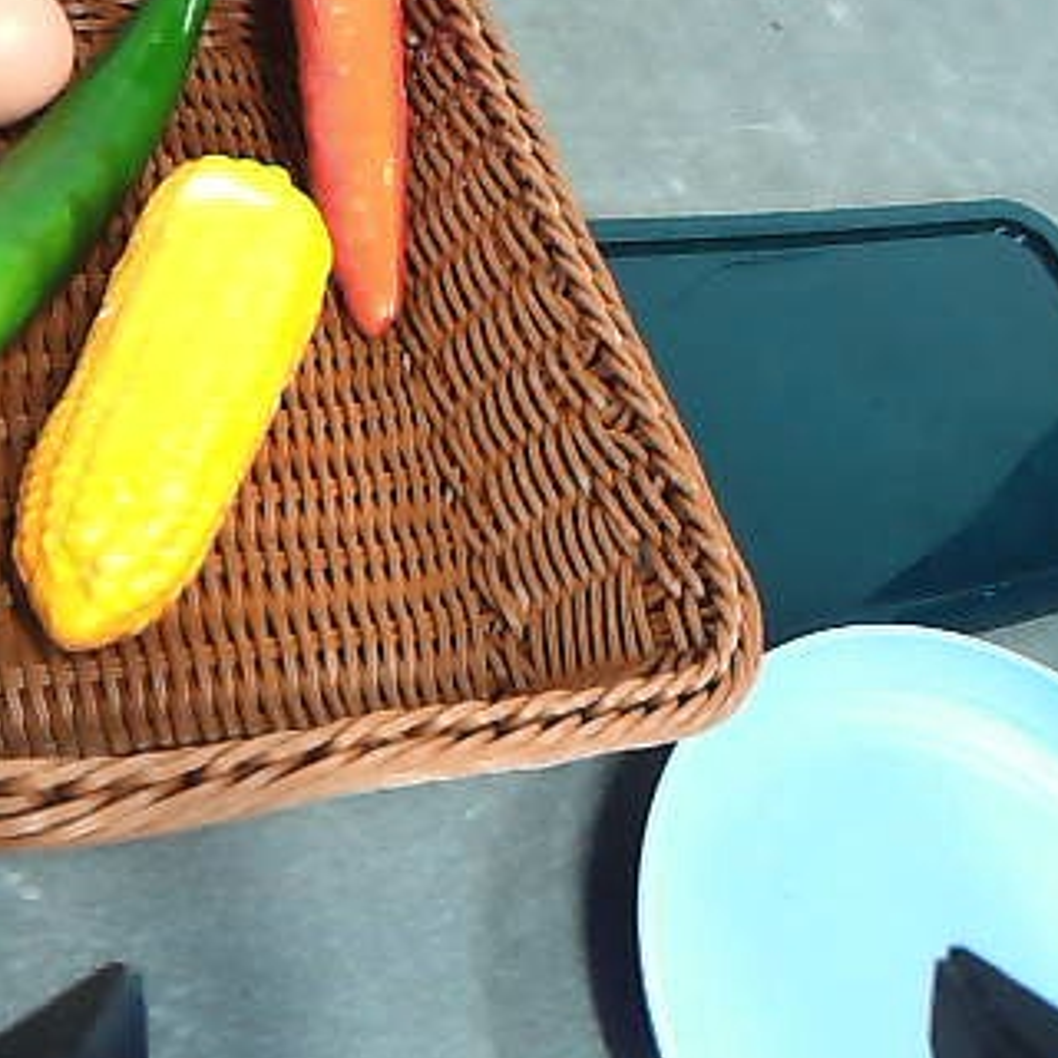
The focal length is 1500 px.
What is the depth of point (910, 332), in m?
0.527
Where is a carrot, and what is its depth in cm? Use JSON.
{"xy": [348, 41], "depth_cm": 40.3}
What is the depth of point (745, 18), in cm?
59.7
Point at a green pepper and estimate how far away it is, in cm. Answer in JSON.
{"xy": [61, 173], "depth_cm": 36.5}
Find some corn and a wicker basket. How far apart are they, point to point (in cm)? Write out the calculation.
Corn: at (173, 388), depth ≈ 32.3 cm
Wicker basket: at (292, 772), depth ≈ 27.8 cm
Offset in the image plane ≈ 8.5 cm
Depth offset = 32.3 - 27.8 = 4.5 cm
Distance = √(offset in the image plane² + depth offset²) = √(8.5² + 4.5²) = 9.6 cm
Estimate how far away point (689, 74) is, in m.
0.561
